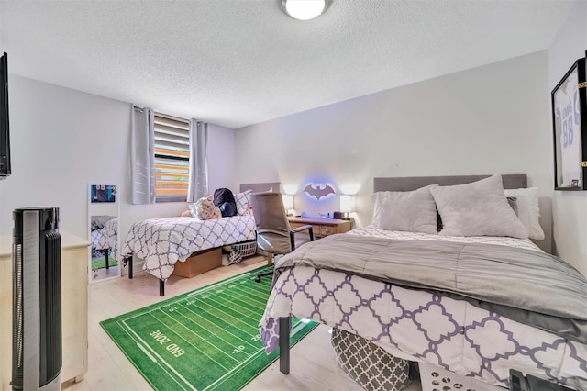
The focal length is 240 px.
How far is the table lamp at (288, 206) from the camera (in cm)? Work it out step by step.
Opposite edges: (288, 194), (289, 216)
Actual size ≈ 36.7 cm
Size in the image = √((289 − 288)² + (216 − 194)²) = 22 px
Distance from the camera = focal length × actual size ÷ size in the image = 240 × 36.7 ÷ 22 = 400.4 cm
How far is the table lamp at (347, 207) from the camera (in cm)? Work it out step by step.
Opposite edges: (346, 194), (346, 218)
Actual size ≈ 32.8 cm
Size in the image = 218 − 194 = 24 px
Distance from the camera = focal length × actual size ÷ size in the image = 240 × 32.8 ÷ 24 = 328.0 cm
